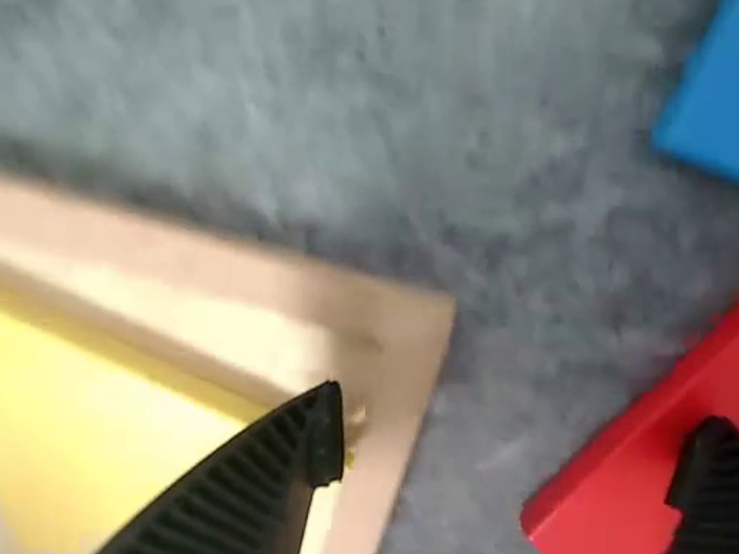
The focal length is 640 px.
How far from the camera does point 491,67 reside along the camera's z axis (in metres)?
0.109

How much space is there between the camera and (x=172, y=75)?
0.115 meters

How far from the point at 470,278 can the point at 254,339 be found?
0.044 m

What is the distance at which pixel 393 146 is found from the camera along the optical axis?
0.373 feet

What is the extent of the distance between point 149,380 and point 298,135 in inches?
2.19

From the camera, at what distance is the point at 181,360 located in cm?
13.1

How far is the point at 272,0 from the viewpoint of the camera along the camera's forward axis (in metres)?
0.110

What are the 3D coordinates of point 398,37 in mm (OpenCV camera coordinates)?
(5, -40, 109)

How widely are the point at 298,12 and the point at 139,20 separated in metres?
0.028

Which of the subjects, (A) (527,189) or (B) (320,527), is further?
(B) (320,527)

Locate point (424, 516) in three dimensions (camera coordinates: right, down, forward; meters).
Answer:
(0.011, 0.049, 0.131)

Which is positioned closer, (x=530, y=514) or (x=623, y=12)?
(x=623, y=12)

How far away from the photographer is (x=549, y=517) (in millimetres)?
121

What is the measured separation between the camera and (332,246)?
119 mm

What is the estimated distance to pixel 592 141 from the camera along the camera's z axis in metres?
0.109

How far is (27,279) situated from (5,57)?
4.2cm

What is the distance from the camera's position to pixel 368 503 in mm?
126

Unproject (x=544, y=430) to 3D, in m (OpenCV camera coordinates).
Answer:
(0.034, 0.030, 0.123)

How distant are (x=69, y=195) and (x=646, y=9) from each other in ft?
0.343

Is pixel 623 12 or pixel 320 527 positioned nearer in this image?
pixel 623 12

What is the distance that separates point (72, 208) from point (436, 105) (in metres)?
0.068
